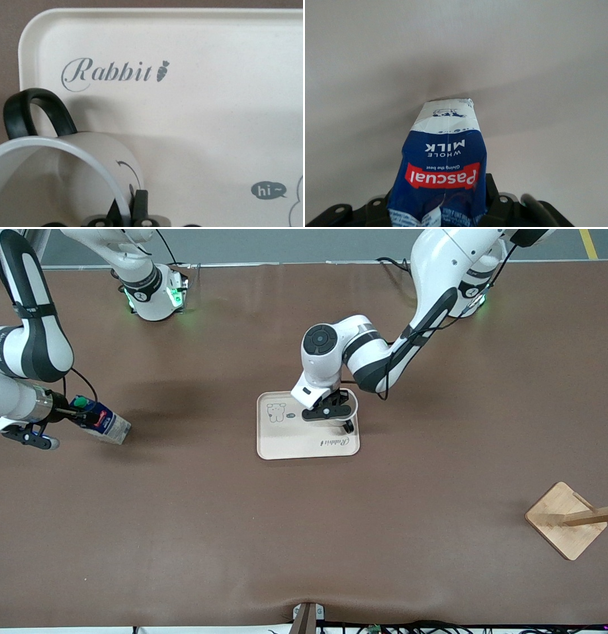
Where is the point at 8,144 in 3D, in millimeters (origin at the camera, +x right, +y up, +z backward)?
(-69, -15, -122)

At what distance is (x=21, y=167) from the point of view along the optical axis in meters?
0.162

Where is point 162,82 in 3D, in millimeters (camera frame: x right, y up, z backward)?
(9, 25, -203)

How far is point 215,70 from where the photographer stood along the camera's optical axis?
0.200 metres

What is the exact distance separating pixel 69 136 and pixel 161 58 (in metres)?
0.094

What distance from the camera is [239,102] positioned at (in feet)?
0.661

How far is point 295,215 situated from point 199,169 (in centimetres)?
8.8

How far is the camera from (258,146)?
0.205 metres

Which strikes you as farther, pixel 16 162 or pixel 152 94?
pixel 152 94

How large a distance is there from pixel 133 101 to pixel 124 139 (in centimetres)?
3.2

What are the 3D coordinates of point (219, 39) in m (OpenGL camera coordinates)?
(0.052, 0.057, -0.197)

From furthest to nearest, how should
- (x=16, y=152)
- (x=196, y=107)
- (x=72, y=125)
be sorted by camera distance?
1. (x=196, y=107)
2. (x=72, y=125)
3. (x=16, y=152)

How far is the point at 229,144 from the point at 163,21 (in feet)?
0.361

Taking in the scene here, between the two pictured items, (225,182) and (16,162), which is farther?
(225,182)

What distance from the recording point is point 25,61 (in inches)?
8.00

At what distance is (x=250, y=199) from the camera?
8.27 inches

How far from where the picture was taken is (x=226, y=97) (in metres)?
0.202

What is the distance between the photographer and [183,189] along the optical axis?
21.3 cm

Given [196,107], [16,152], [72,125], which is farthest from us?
[196,107]

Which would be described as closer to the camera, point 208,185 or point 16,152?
point 16,152

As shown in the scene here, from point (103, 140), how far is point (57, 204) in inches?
2.77

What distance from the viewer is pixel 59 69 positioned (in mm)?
206

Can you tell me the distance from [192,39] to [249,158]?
10.5 cm
